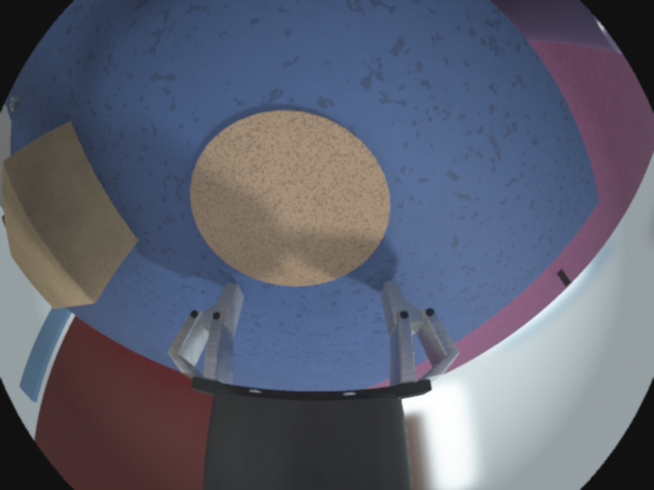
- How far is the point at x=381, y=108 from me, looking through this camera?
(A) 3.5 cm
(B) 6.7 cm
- (B)
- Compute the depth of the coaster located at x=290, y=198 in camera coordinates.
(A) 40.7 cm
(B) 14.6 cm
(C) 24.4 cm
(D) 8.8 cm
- (D)
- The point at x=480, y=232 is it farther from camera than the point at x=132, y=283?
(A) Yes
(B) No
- (B)
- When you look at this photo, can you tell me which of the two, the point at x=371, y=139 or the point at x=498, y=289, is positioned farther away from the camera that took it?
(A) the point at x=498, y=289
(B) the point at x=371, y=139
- (A)
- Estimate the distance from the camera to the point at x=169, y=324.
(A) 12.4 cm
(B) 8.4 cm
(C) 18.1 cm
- (C)
